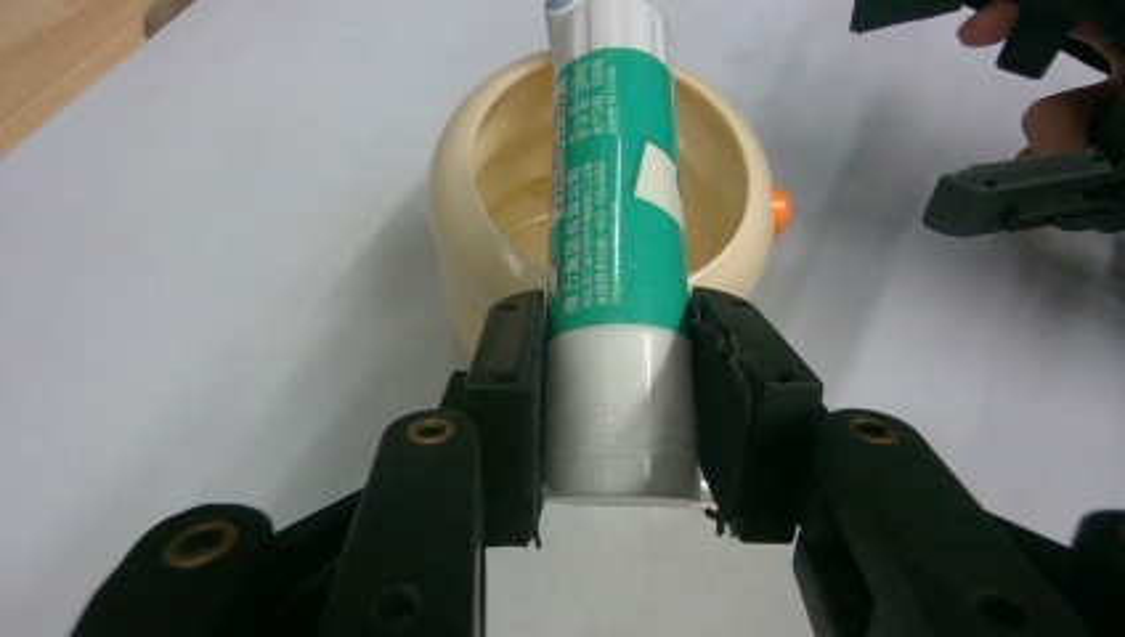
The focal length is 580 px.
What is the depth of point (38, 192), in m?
0.24
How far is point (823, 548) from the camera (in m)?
0.07
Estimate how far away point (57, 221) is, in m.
0.24
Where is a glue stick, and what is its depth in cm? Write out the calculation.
Position in the image: (619, 410)
Opposite edges: (550, 252), (683, 252)
Span in pixels = 683 − 550 = 133 px
Actual span ≈ 2.2 cm
Distance = focal length × actual span / span in pixels = 580 × 2.2 / 133 = 9.6 cm
